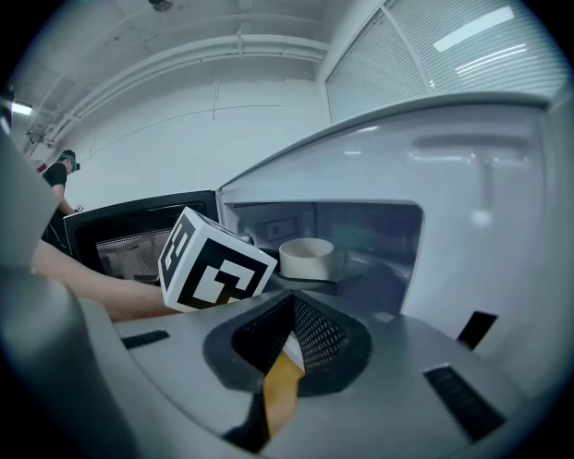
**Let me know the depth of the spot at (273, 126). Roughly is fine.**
Estimated at 1.51 m.

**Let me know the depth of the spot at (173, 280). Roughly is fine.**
Estimated at 0.08 m.

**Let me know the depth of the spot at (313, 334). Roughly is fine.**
Estimated at 0.08 m.

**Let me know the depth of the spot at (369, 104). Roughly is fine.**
Estimated at 0.76 m.

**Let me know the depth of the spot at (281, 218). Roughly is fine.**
Estimated at 0.38 m.

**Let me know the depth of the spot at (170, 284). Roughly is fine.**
Estimated at 0.08 m.

